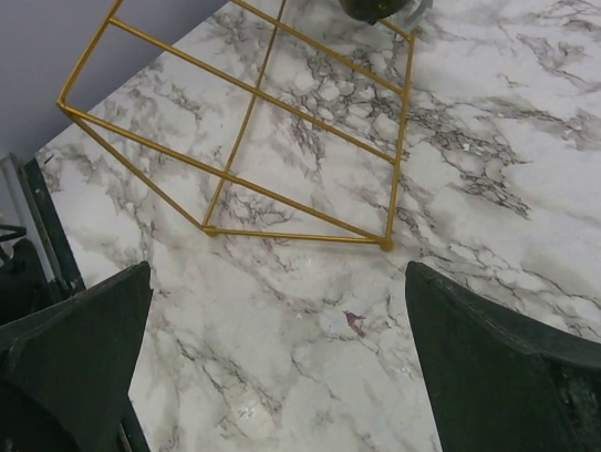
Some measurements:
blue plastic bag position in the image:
Not in the image.
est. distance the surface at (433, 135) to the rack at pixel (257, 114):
0.213 m.
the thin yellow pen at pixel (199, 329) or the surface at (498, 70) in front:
Not in the image.
